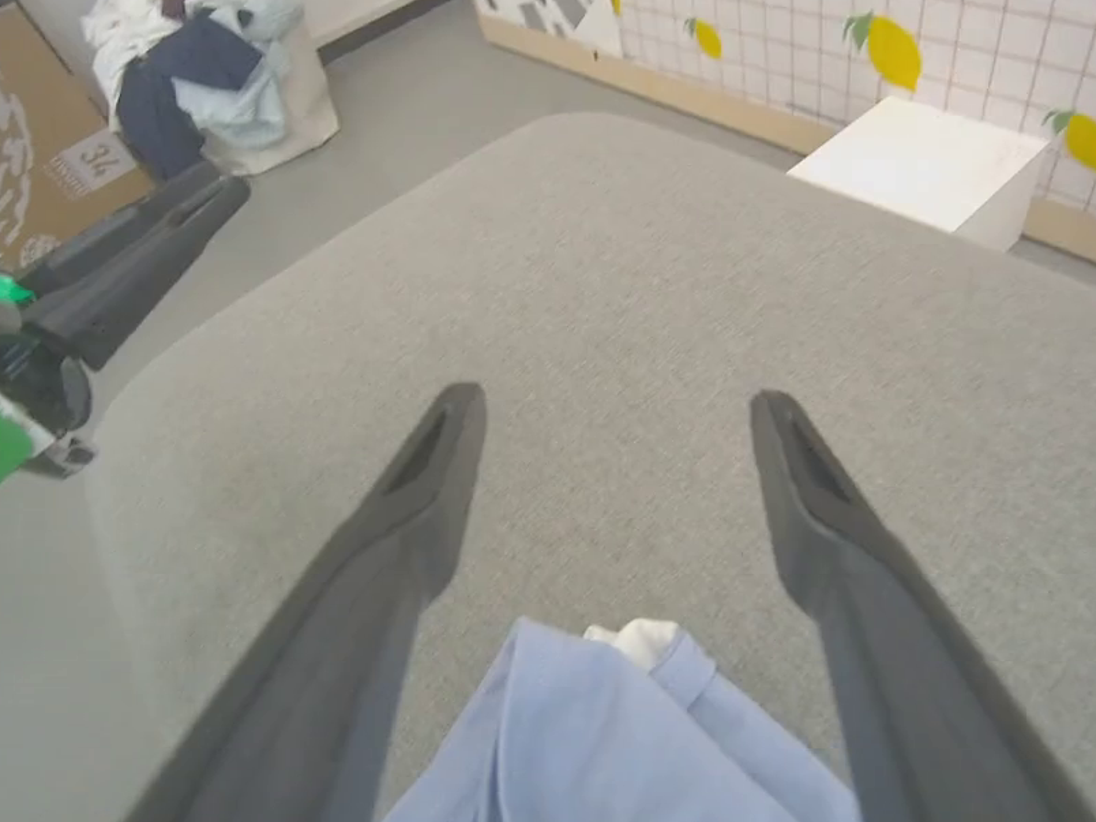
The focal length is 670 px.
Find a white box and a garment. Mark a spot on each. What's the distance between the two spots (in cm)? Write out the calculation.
White box: pixel (945, 169), depth ≈ 80.6 cm
Garment: pixel (727, 769), depth ≈ 21.8 cm
Gap across the image ≈ 51.6 cm
Depth gap = 80.6 - 21.8 = 58.8 cm
Straight-line distance = √(gap across the image² + depth gap²) = √(51.6² + 58.8²) = 78.2 cm
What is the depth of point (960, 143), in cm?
83.5
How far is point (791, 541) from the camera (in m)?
0.090
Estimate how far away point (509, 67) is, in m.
1.678
